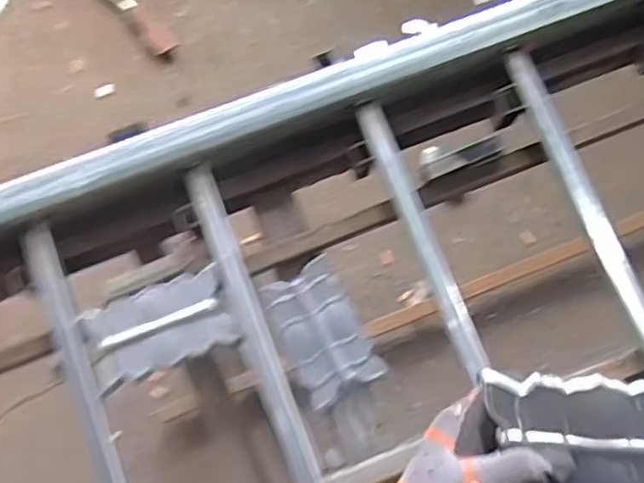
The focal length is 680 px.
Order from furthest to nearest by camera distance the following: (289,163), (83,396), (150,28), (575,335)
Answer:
(150,28)
(575,335)
(289,163)
(83,396)

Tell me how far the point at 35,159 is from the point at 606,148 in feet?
4.753

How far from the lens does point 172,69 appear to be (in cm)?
169.2

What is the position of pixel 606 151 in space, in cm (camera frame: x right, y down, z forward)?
(73.1, -23.2, 170.9)

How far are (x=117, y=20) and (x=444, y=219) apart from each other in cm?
95.4

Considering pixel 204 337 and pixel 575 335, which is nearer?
pixel 204 337

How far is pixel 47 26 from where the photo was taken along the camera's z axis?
1.741 metres

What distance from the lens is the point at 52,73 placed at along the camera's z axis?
5.647ft

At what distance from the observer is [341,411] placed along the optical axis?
68.3 centimetres

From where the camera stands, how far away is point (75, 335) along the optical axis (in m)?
0.648

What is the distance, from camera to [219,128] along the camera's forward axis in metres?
0.673

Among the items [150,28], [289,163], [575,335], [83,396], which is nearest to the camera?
[83,396]

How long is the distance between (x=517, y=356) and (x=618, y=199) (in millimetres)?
734

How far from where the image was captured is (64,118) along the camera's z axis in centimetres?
171.3

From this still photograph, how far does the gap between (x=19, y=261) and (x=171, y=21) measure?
47.25 inches

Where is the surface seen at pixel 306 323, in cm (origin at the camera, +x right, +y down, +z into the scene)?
(-1.5, 8.1, 66.6)

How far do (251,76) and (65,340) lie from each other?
1.156 meters

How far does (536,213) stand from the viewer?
59.81 inches

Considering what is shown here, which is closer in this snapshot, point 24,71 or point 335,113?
point 335,113

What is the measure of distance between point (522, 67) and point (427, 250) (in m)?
0.217

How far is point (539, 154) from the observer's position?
27.35 inches

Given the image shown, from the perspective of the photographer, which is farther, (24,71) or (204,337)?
(24,71)

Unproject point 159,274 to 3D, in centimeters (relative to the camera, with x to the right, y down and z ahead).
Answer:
(-15.8, 3.3, 66.7)
